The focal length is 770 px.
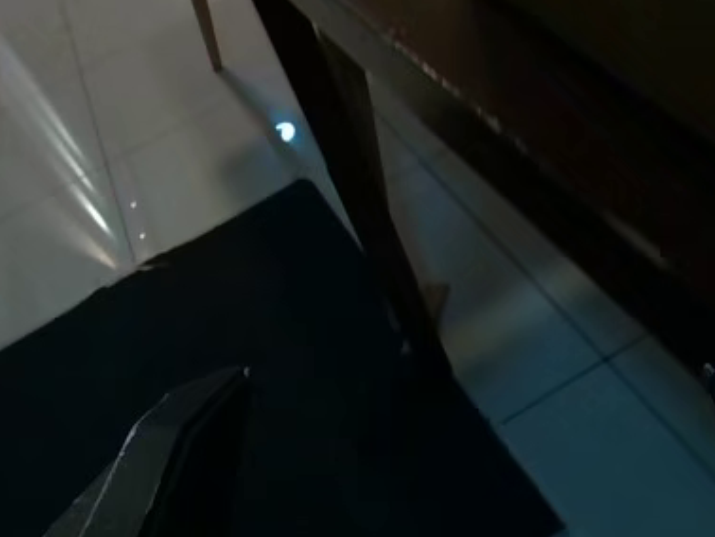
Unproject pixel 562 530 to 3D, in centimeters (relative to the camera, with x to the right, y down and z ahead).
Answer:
(24.4, 31.3, 88.5)

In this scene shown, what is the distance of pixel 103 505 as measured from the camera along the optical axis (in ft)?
0.256

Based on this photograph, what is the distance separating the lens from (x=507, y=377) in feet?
3.465

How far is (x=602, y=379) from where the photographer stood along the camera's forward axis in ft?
3.290

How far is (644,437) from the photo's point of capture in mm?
928

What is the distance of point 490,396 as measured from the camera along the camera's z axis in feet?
3.435

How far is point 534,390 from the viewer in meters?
1.028

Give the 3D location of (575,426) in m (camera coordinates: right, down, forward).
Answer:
(0.284, 0.207, 0.971)

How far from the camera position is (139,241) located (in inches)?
62.96

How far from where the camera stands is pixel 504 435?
997 millimetres

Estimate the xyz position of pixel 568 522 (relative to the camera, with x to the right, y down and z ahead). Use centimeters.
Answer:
(25.2, 30.6, 89.0)

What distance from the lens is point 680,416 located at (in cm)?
93.0
